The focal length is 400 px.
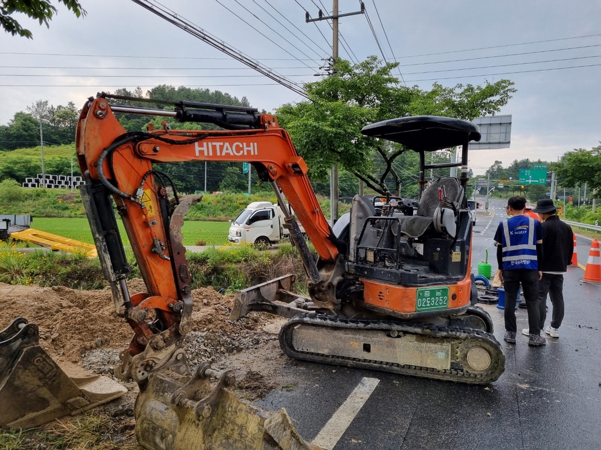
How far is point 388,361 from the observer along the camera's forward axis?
4.58 metres

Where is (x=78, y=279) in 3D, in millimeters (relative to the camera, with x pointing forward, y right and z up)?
(8297, -4620, -1135)

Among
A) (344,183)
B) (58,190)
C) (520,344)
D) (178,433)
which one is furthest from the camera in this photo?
(344,183)

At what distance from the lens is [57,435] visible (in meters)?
3.20

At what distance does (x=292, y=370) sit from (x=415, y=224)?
2.28m

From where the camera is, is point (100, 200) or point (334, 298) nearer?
point (100, 200)

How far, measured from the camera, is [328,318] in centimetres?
485

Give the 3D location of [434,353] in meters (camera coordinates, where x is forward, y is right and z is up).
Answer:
(4.42, 1.48, -1.42)

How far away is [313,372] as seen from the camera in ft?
15.4

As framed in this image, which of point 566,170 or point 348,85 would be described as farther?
point 566,170

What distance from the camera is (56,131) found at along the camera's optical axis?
72.7 m

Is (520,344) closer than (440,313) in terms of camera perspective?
No

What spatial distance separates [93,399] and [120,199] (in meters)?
1.94

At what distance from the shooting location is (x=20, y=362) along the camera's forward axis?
3.25 m

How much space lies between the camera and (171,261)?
3.42 metres

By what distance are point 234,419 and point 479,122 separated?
16646 mm

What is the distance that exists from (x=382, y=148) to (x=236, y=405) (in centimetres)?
1185

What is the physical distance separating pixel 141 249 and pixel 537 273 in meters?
5.07

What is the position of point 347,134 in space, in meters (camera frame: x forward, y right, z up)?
(11.21, 1.33, 2.54)

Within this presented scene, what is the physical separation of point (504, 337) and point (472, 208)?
2142 millimetres

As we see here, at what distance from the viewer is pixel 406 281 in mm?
4449

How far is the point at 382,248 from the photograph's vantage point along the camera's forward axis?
194 inches

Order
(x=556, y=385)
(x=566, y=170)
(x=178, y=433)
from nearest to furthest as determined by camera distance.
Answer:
(x=178, y=433) < (x=556, y=385) < (x=566, y=170)
